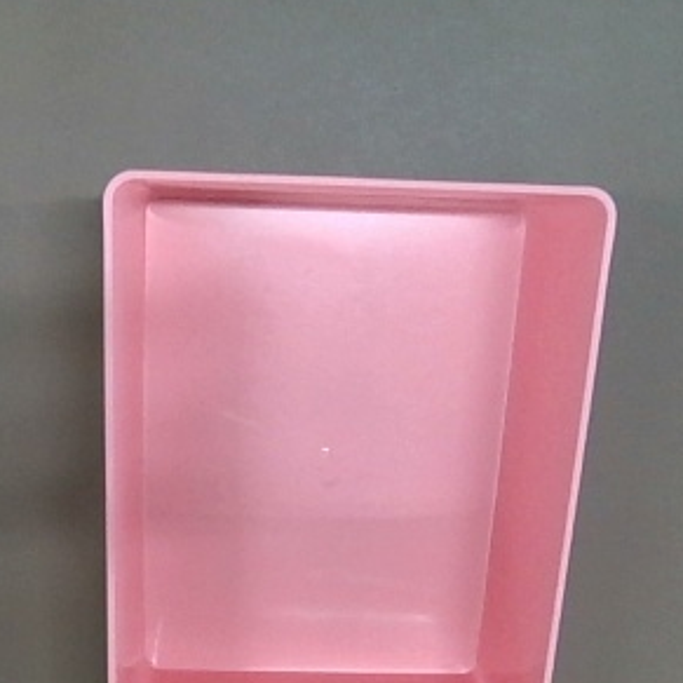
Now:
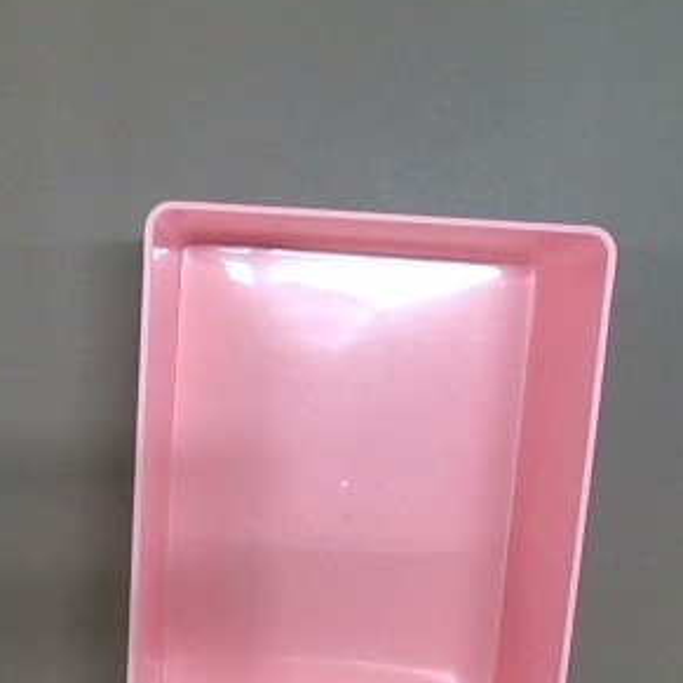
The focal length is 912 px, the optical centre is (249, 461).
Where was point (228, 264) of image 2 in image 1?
[196, 222]
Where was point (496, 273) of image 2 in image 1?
[484, 224]
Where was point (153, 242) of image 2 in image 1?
[114, 213]
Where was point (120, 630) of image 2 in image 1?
[99, 603]
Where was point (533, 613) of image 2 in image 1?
[521, 581]
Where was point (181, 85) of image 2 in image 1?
[137, 21]
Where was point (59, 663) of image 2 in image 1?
[38, 638]
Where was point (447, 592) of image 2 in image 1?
[432, 555]
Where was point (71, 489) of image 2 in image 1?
[39, 464]
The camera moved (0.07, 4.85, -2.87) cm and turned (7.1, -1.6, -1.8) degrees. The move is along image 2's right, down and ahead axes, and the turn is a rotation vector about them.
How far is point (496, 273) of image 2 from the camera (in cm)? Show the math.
In image 1: (484, 224)
Lens distortion: small
Corrected for the turn = (484, 224) rotated by (-7.1, 1.6, 1.8) degrees = (511, 348)
Disparity in y = 348 - 273 = 75 px
Pixels from centre = 348 - 461 = -113 px
Depth = (focal length · move down - pixels from centre · move ahead) / disparity = (912 · 4.85 - (-113) · (-2.87)) / 75 = (4423.2 - 324.31) / 75 = 4098.89 / 75 = 54.7 cm
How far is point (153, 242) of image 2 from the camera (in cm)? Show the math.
In image 1: (114, 213)
Lens distortion: small
Corrected for the turn = (114, 213) rotated by (-7.1, 1.6, 1.8) degrees = (149, 328)
Disparity in y = 328 - 242 = 86 px
Pixels from centre = 328 - 461 = -133 px
Depth = (focal length · move down - pixels from centre · move ahead) / disparity = (912 · 4.85 - (-133) · (-2.87)) / 86 = (4423.2 - 381.71) / 86 = 4041.49 / 86 = 47.0 cm
